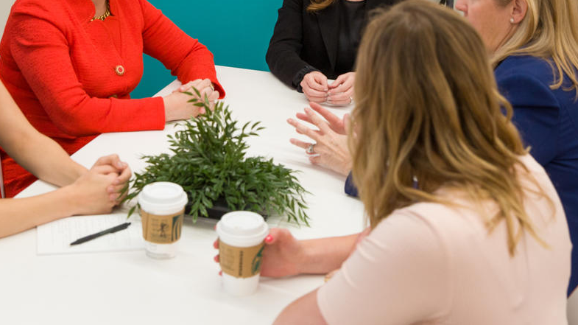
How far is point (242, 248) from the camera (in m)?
1.38
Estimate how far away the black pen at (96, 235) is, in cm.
162.0
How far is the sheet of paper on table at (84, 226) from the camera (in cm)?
162.1
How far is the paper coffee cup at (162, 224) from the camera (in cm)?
148.5
